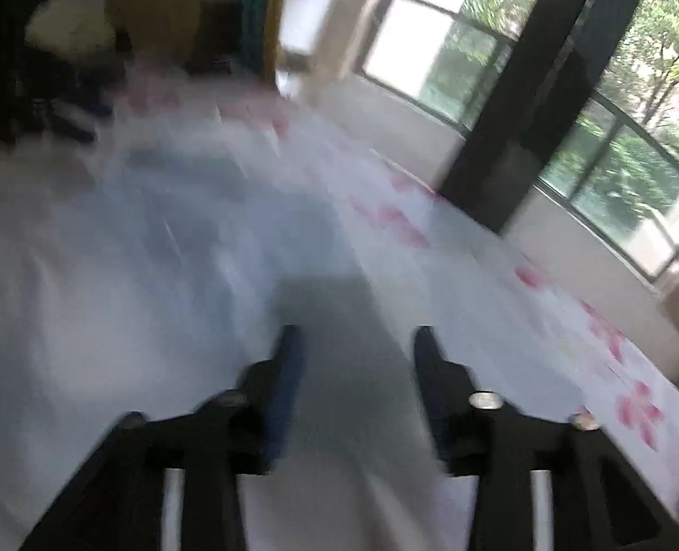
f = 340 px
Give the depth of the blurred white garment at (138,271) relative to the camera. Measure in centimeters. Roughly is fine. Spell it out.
twenty-two centimetres

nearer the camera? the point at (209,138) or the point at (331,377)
the point at (331,377)

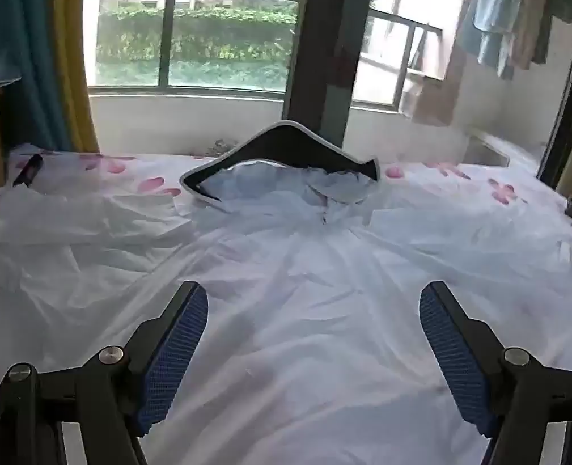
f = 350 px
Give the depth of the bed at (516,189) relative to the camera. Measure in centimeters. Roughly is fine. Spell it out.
fifty-six centimetres

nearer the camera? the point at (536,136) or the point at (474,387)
the point at (474,387)

